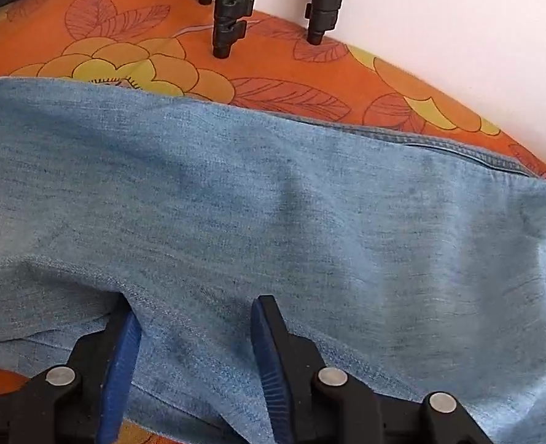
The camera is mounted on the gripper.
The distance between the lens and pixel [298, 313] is 14 centimeters.
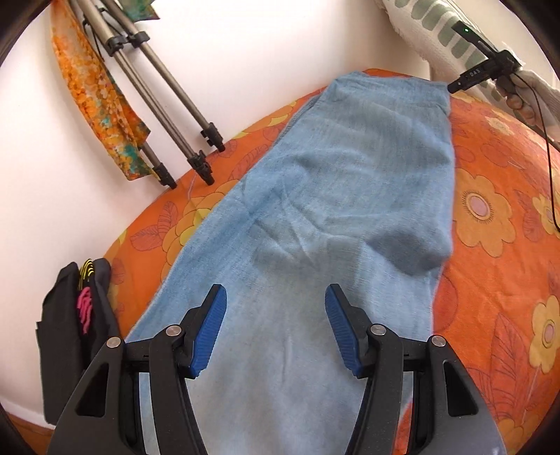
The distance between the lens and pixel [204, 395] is 13 centimeters.
